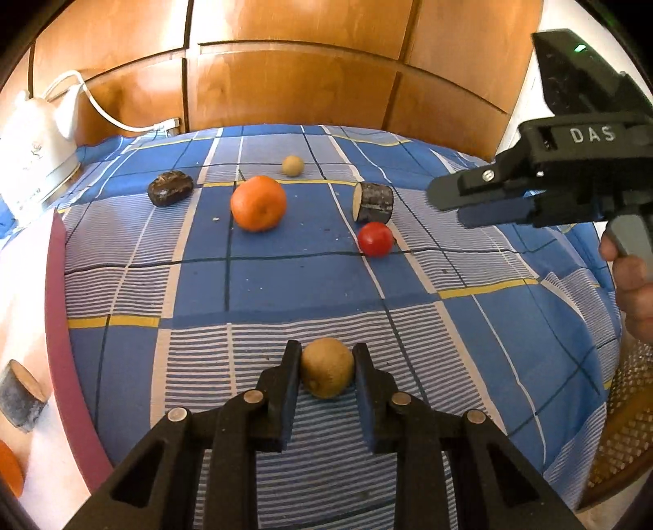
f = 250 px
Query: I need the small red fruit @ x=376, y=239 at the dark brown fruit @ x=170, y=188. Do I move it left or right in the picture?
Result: left
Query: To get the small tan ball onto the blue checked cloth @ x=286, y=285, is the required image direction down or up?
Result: down
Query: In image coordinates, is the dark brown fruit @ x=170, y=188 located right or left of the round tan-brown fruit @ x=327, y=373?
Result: left
